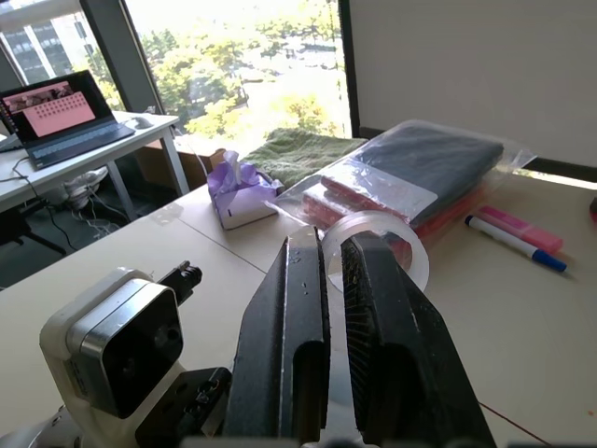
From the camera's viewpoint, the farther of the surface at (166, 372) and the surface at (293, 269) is the surface at (166, 372).
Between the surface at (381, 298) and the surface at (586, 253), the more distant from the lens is the surface at (586, 253).
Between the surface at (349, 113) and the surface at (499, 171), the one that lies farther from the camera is the surface at (349, 113).
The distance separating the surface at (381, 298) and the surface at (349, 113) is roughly 97.5 centimetres.
